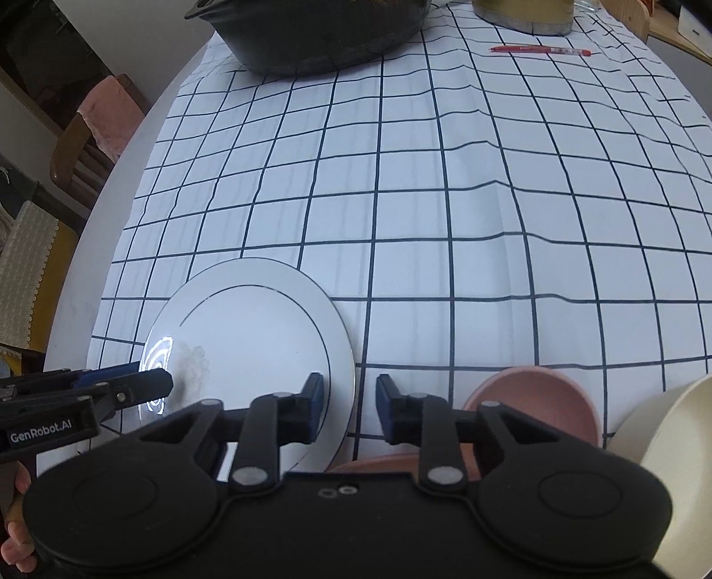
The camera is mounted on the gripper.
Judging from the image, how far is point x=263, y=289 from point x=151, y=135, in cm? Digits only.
33.7

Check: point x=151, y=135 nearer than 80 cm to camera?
yes

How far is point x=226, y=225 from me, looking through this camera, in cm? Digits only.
23.9

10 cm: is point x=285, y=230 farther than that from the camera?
yes

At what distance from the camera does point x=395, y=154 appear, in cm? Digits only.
22.2

